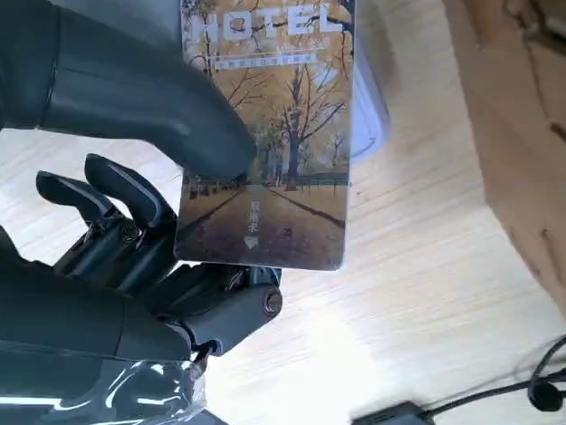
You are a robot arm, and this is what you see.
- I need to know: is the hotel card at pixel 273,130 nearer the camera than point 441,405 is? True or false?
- True.
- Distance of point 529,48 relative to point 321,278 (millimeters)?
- It's about 190 millimeters.
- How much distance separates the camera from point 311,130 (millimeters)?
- 121 millimeters, roughly.
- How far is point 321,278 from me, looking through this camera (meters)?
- Roughly 0.274 meters.
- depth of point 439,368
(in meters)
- Point 439,368 sits about 0.358 meters away.
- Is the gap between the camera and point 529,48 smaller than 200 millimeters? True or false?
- True.
